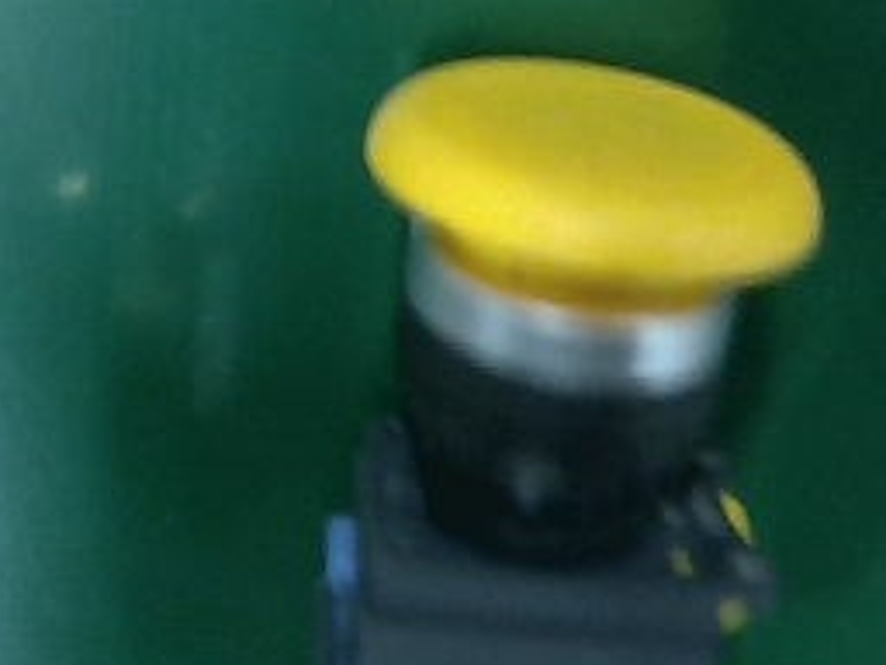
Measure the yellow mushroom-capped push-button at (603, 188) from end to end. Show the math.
True size ~ 4.0 cm
Edges: (369, 150), (817, 224)
Size in the image = sqrt((817 - 369)**2 + (224 - 150)**2) = 454 px
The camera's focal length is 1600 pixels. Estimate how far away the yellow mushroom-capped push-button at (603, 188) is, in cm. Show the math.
Distance from the camera = focal length * true size / size in the image = 1600 * 4.0 / 454 = 14.1 cm
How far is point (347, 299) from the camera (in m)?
0.161
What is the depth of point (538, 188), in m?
0.135
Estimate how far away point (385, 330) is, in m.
0.162
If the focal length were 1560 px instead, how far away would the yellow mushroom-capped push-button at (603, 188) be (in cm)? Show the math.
Distance from the camera = focal length * true size / size in the image = 1560 * 4.0 / 454 = 13.7 cm
